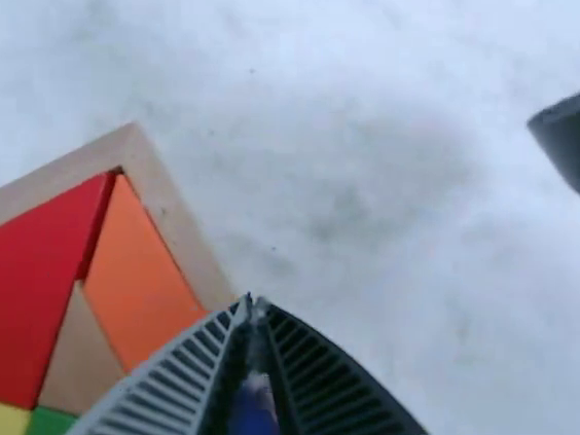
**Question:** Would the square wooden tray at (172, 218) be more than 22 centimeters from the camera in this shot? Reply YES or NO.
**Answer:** NO

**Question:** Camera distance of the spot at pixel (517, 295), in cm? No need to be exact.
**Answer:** I'd estimate 13 centimeters.

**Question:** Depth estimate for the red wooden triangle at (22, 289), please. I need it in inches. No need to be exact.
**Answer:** I'd say 5 inches.

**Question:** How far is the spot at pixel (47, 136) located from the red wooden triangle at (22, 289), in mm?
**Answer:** It's about 42 millimeters.

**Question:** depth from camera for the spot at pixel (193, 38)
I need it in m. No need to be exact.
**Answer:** The depth is 0.13 meters.

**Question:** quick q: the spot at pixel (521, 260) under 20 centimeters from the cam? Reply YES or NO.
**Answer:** YES

